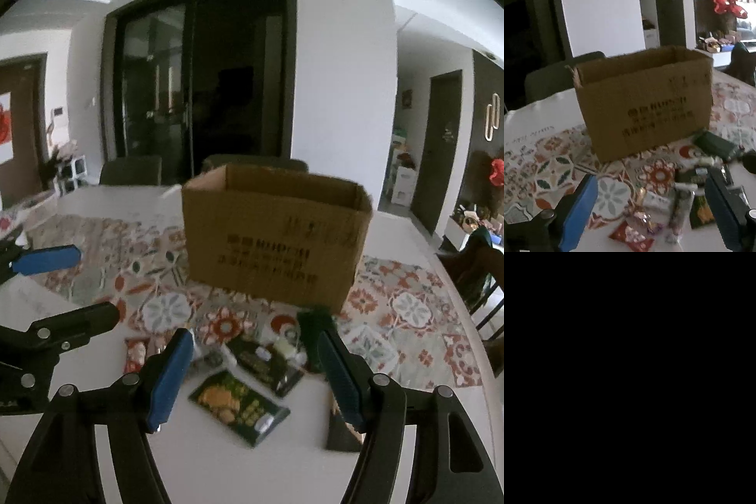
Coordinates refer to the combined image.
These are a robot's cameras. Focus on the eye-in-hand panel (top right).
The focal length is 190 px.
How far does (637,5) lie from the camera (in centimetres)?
128.2

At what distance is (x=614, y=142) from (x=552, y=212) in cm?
23.6

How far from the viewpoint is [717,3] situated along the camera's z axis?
2036 mm

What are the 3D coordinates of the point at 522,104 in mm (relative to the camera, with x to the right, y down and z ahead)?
(-986, -198, 1508)

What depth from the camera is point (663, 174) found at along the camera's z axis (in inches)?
11.58

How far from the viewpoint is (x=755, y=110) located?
1.282 ft

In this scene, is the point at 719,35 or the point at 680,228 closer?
the point at 680,228

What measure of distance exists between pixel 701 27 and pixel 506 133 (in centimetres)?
269.2

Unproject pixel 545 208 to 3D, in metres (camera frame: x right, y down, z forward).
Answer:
(-0.144, 0.134, 0.270)

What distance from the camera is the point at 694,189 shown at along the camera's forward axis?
24.1 cm

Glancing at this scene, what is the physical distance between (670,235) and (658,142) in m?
0.180

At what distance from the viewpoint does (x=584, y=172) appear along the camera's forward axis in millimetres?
328

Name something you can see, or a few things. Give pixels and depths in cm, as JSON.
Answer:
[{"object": "open brown cardboard box", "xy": [647, 103], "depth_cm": 28.9}, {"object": "red packet", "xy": [631, 239], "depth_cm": 19.3}, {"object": "dark green bar", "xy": [716, 145], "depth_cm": 30.8}]

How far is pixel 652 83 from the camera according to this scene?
0.274 meters

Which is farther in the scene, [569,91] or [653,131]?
[569,91]

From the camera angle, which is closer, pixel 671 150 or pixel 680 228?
pixel 680 228

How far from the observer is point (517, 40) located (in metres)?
1.256

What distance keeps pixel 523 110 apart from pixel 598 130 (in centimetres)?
50.1
